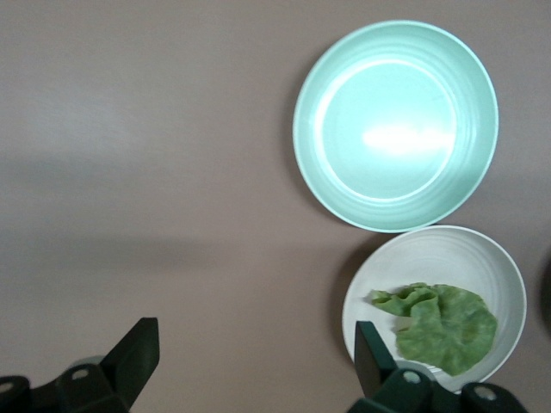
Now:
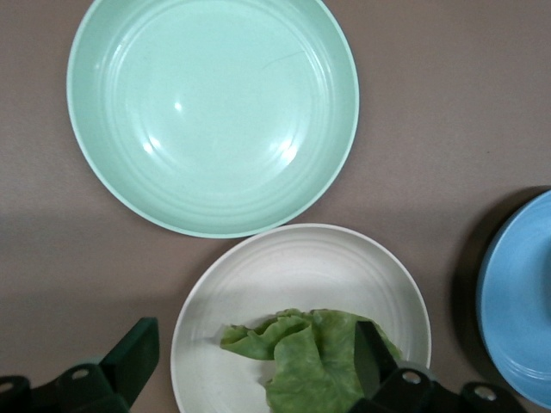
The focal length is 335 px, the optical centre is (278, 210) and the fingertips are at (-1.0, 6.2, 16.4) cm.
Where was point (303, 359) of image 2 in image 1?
[430, 318]
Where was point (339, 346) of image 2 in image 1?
[453, 311]
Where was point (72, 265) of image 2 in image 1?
[275, 240]
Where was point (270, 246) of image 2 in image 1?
[412, 238]
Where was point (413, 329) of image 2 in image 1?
[510, 304]
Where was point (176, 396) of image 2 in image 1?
[344, 334]
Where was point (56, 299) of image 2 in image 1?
[264, 262]
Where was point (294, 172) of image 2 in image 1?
[436, 186]
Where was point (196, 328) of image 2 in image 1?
[355, 290]
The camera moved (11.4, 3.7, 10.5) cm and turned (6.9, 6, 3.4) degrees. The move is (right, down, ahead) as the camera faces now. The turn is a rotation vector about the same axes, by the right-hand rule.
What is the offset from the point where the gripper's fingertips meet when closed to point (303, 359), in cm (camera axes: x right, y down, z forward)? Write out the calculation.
Match in image 1: (430, 318)
Lens distortion: small
Without the rotation = (430, 318) rotated by (-6.9, -6, -3.4) degrees = (402, 350)
Parallax in x = 402 - 303 = 99 px
Pixels from centre = 402 - 278 = 124 px
Depth = (focal length * move right - pixels from centre * move ahead) / parallax = (335 * 11.4 - 124 * 10.5) / 99 = (3819 - 1302) / 99 = 2517 / 99 = 25.4 cm
Right of the camera ~ 2.0 cm
Down from the camera ~ 11.5 cm
Offset = (right, down, depth) - fingertips = (2.0, 11.5, 25.4) - (-1.0, 6.2, 16.4) = (3.0, 5.3, 9.0) cm
Between the fingers? no
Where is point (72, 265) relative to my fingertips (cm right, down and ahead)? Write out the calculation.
Match in image 1: (275, 240)
Lens distortion: small
Without the rotation = (275, 240) rotated by (-6.9, -6, -3.4) degrees = (242, 283)
Parallax in x = 242 - 72 = 170 px
Pixels from centre = 242 - 278 = -36 px
Depth = (focal length * move right - pixels from centre * move ahead) / parallax = (335 * 11.4 - (-36) * 10.5) / 170 = (3819 - (-378)) / 170 = 4197 / 170 = 24.7 cm
Right of the camera = (x - centre x) * depth / focal length = (72 - 278) * 24.7 / 335 = -15.2 cm
Down from the camera = (y - centre y) * depth / focal length = (265 - 210) * 24.7 / 335 = 4.1 cm
Offset = (right, down, depth) - fingertips = (-15.2, 4.1, 24.7) - (-1.0, 6.2, 16.4) = (-14.2, -2.1, 8.3) cm
Between the fingers? no
